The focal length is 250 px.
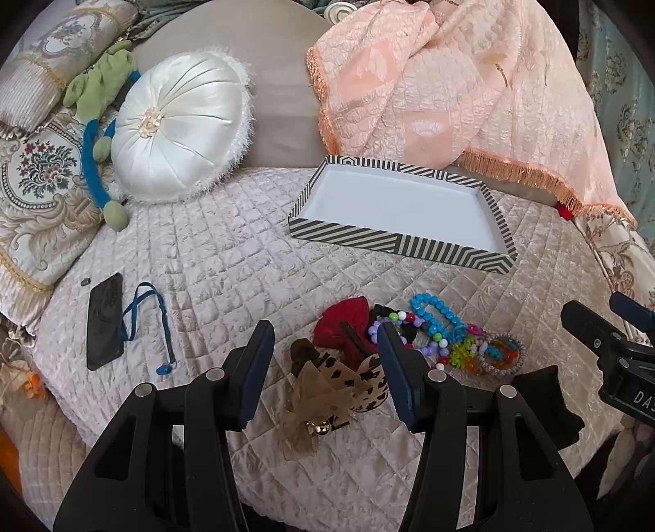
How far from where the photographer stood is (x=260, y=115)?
19.60 inches

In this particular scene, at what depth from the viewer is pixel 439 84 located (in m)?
0.373

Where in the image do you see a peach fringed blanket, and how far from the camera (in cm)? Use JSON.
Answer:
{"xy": [450, 82], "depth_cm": 36.4}

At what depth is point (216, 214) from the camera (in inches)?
16.43

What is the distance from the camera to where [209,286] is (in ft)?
0.998

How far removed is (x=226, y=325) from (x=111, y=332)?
17.6cm

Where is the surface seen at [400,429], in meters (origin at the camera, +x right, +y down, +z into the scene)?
(0.067, 0.141, 0.182)

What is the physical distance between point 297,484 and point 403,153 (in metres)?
0.548

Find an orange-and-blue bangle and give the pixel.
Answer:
(502, 353)

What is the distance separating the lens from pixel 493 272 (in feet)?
1.004

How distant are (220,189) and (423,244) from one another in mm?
411

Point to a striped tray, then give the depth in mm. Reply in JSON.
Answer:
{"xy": [367, 238], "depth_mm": 323}

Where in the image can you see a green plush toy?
(102, 82)

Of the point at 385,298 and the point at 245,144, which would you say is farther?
the point at 245,144

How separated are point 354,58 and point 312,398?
556 millimetres

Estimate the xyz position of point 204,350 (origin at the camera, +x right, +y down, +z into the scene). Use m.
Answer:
(-0.128, 0.088, 0.237)

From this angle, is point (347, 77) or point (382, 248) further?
point (347, 77)

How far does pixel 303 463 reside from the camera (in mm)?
168

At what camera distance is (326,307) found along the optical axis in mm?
277

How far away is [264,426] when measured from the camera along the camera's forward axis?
18.9 centimetres

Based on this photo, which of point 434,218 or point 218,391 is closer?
point 218,391

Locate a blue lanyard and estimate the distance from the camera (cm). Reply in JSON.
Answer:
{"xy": [166, 331], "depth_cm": 24.3}

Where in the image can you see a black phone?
[104, 321]
